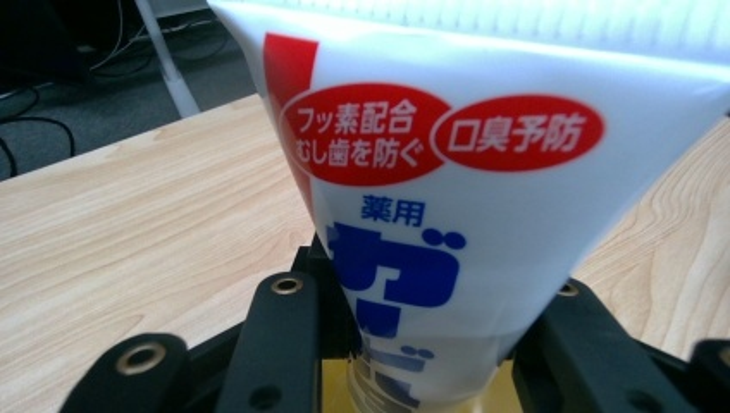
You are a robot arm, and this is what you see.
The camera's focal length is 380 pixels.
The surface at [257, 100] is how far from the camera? Close to 0.364 metres.
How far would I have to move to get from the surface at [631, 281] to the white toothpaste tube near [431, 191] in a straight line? They're about 0.268 metres apart.
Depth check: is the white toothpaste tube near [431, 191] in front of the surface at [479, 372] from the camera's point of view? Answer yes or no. yes
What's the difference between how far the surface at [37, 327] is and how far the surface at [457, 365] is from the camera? Around 0.144 metres, I think.
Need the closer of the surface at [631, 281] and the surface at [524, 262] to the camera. The surface at [524, 262] is nearer the lens.
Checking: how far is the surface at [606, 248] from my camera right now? Around 0.266 metres.
